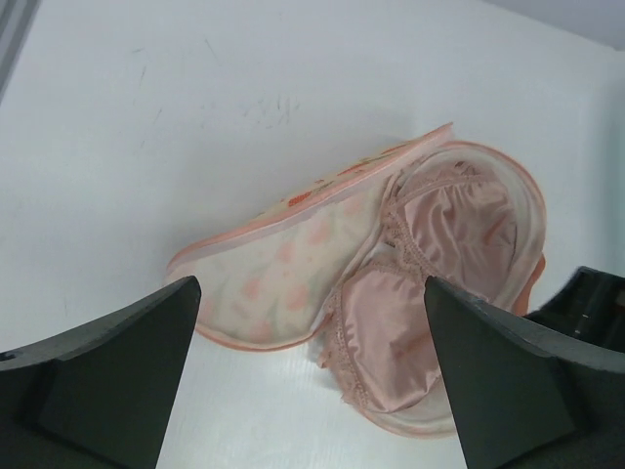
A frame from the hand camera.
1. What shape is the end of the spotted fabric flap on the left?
It is rounded, with a curved edge at its lower left.
2. What depth does the camera see pixel 296,98 at in inches?
16.7
3. Would you say pixel 64,267 lies more than 21 in from where the camera is? Return a boolean.
False
4. Give the depth of pixel 210,408 relative to the camera. [inches]
14.2
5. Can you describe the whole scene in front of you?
I'm looking down at a pale, lightly marked surface with a soft pink fabric item lying on it. The item has a cream flap with blurry pink spots, and gathered satiny pink sections to the right. My two dark gripper fingers reach in from the bottom, and a black object with a ridged end pokes in from the right.
6. Depth estimate for the dusty-pink bra at 430,264, please. [inches]
14.4
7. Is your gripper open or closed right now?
My gripper is open, with a wide gap between its two dark fingers.
